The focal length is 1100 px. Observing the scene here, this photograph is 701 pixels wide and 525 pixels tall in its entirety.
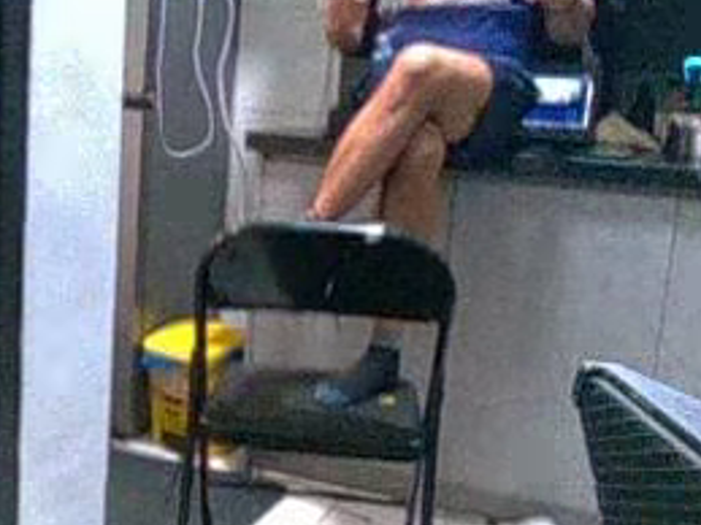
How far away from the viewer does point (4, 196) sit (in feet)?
3.53

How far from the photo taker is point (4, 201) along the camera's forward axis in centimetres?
107.9

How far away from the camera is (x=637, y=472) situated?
0.10 meters

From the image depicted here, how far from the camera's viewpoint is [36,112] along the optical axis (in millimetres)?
1109

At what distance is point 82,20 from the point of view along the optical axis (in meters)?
1.16

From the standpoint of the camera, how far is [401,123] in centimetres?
181.8

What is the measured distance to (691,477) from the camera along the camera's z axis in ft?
0.30
